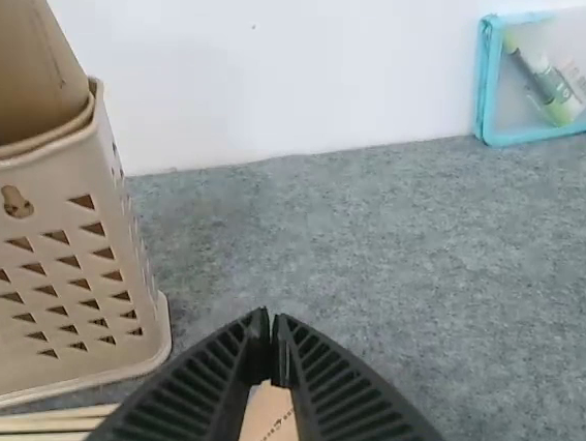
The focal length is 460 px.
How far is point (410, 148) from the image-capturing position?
49.5 centimetres

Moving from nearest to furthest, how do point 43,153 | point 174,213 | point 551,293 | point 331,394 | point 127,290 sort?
1. point 331,394
2. point 43,153
3. point 127,290
4. point 551,293
5. point 174,213

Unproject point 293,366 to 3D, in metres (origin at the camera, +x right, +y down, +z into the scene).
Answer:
(0.000, 0.034, 0.109)

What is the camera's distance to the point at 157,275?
0.368m

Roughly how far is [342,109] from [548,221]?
0.224 metres

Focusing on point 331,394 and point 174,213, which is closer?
point 331,394

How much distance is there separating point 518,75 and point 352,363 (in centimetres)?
47.2

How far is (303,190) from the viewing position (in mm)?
445

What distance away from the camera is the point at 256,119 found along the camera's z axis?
0.482 m

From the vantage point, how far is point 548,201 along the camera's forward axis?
1.351 feet

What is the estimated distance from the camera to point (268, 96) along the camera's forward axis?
0.469 meters

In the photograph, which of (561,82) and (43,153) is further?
(561,82)

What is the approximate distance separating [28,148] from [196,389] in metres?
0.152

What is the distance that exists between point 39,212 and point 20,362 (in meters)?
0.110

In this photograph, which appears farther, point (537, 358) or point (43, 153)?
point (537, 358)

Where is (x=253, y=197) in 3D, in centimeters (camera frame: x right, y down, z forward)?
(-3.7, -2.2, 44.3)

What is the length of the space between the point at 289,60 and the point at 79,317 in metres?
0.303

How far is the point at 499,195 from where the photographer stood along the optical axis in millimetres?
423

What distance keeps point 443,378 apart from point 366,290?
3.19 inches

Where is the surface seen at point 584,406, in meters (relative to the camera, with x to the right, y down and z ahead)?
(0.166, 0.106, 0.260)

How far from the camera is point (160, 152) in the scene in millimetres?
484

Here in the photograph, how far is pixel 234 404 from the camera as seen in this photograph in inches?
4.04

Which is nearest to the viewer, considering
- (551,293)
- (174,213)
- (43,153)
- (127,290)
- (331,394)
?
(331,394)
